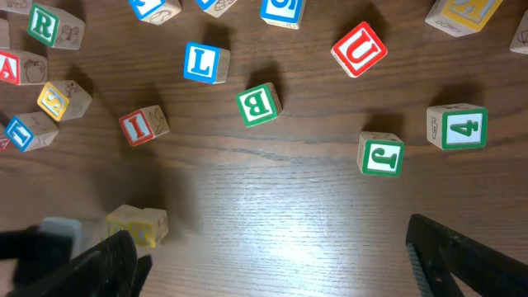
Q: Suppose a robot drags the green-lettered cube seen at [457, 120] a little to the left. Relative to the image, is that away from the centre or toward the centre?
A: Toward the centre
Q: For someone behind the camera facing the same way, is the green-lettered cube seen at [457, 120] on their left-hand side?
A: No
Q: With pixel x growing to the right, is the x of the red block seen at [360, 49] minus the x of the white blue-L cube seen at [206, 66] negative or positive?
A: Positive
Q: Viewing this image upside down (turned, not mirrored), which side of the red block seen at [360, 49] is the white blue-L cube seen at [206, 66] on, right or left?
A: Right
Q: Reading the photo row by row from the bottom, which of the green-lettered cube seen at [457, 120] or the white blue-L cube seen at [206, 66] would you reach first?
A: The green-lettered cube
